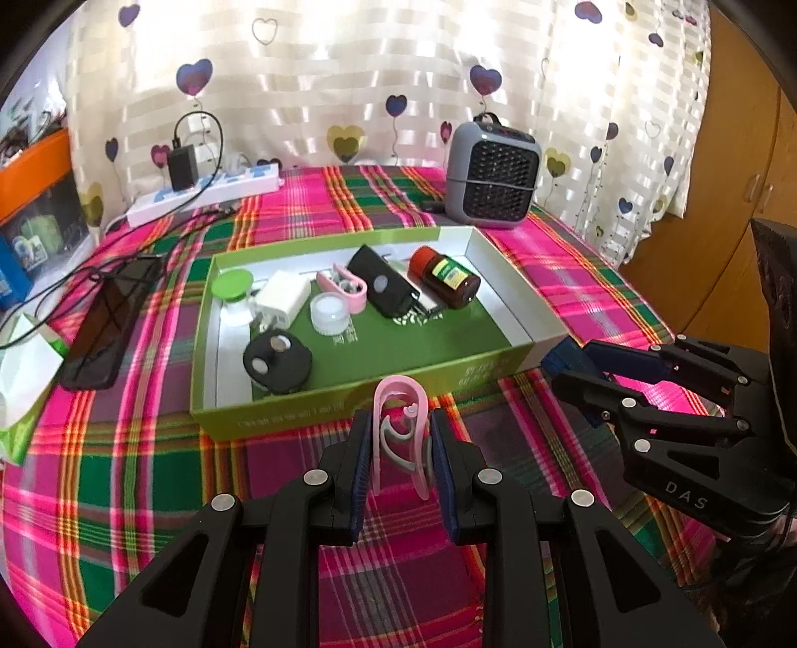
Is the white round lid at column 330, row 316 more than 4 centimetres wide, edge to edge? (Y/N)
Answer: N
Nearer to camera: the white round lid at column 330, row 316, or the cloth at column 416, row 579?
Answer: the cloth
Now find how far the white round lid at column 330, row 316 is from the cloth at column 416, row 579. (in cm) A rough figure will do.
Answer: about 17 centimetres
